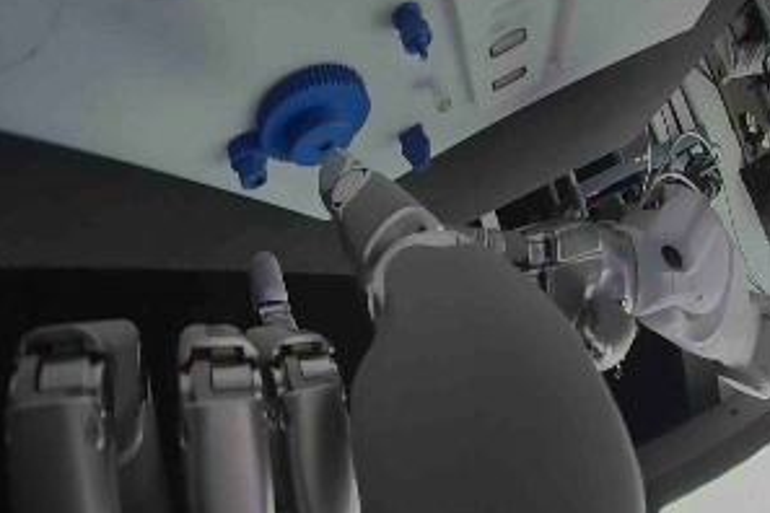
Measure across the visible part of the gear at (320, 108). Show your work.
Real size ≈ 5.6 cm
Edges: (263, 145), (362, 82)
Size in the image = √((362 − 263)² + (145 − 82)²) = 117 px
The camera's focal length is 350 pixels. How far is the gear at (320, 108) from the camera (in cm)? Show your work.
Depth = focal length × real size ÷ size in the image = 350 × 5.6 ÷ 117 = 16.8 cm
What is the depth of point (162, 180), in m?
0.181
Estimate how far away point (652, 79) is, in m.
0.290
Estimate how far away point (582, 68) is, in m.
0.223
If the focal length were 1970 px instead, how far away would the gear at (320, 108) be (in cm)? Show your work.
Depth = focal length × real size ÷ size in the image = 1970 × 5.6 ÷ 117 = 94.3 cm
